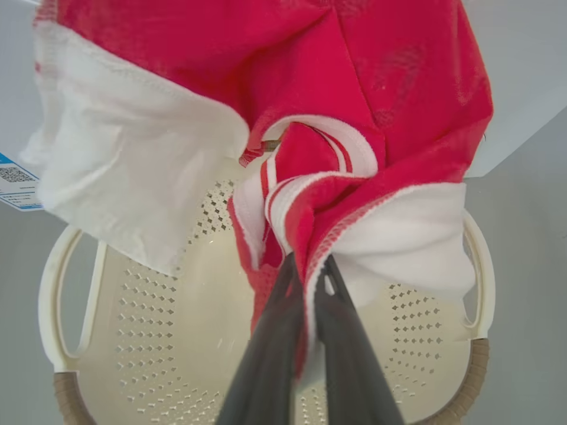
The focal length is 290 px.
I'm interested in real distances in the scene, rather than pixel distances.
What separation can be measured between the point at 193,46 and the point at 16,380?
369 mm

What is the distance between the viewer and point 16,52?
15.8cm

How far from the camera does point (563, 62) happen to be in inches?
7.09

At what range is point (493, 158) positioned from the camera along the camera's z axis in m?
0.310

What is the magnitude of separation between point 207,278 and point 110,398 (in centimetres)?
13.8

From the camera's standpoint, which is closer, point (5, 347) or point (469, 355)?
point (469, 355)

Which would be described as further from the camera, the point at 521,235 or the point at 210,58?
the point at 521,235

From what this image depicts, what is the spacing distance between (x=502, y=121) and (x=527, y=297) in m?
0.209

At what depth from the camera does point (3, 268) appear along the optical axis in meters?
0.346

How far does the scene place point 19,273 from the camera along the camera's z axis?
34.3cm

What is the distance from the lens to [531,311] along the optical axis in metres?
0.298

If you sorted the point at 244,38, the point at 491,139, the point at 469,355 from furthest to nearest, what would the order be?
the point at 491,139
the point at 469,355
the point at 244,38

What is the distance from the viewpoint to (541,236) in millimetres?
333

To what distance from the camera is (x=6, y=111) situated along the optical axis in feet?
0.638

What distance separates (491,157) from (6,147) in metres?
0.449

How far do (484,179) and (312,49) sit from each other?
1.183ft

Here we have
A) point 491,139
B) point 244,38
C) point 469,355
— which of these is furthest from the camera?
point 491,139

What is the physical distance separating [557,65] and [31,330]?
0.529 m

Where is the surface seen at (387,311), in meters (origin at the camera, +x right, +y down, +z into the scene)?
(0.106, 0.102, 0.290)

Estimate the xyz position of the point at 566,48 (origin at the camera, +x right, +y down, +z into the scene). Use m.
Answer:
(0.193, -0.113, 0.169)

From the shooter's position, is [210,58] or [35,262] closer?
[210,58]

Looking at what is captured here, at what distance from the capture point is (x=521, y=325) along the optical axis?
0.293 m

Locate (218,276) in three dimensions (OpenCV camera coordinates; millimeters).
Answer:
(-70, 70, 328)
